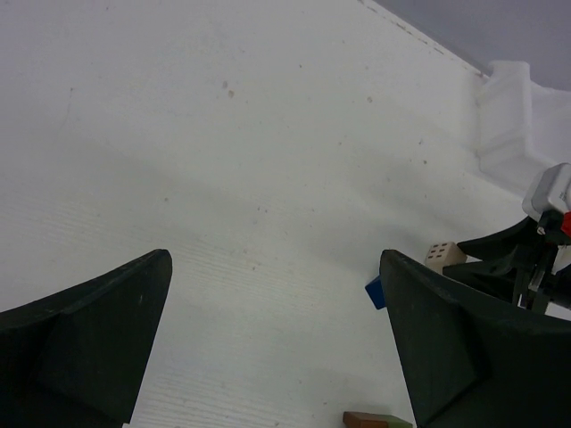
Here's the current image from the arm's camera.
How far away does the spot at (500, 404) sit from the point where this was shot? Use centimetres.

6.3 cm

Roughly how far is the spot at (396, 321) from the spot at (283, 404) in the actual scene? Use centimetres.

23.2 cm

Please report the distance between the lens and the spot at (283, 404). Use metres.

0.310 m

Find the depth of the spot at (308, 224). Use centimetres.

36.3 cm

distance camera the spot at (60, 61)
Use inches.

11.8 in

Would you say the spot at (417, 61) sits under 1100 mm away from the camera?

Yes

